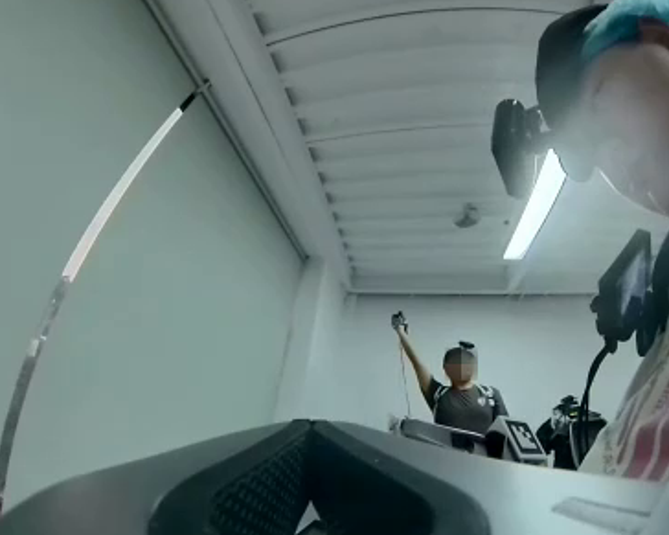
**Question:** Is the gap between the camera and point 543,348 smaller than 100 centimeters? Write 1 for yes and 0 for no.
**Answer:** 0

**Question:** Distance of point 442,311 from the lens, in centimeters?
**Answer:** Approximately 329.4 centimeters.

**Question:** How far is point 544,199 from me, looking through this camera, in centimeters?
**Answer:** Approximately 160.5 centimeters.

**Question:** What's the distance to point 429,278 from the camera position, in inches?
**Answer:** Approximately 131.1 inches.

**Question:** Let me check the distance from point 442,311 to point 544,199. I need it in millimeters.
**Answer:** Approximately 1958 millimeters.

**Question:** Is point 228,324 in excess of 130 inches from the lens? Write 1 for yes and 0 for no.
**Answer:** 0

